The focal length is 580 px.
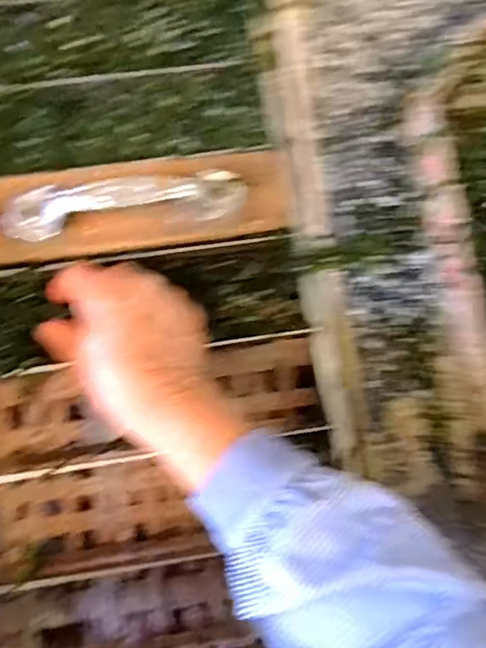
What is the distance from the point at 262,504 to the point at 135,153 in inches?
9.87

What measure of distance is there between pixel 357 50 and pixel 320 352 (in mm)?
204

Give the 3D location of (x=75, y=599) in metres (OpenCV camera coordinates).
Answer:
(-0.105, 0.172, 0.357)

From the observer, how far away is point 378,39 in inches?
15.79

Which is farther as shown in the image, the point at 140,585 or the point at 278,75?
the point at 278,75

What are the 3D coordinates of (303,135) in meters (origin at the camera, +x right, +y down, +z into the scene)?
(0.039, -0.125, 0.390)

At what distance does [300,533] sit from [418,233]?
212mm

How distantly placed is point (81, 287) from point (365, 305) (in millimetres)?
177

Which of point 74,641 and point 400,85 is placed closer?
point 74,641

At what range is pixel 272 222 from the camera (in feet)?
1.25

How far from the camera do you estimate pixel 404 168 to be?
386 mm

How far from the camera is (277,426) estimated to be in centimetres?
39.5

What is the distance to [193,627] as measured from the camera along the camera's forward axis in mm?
367

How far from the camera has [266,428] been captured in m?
0.39

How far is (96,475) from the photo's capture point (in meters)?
0.38

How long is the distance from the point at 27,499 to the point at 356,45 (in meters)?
0.37

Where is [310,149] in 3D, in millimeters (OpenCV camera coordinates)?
(43, -116, 390)

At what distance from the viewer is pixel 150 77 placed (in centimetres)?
40.1

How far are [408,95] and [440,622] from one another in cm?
31.0

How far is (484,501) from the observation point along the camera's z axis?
0.36 metres
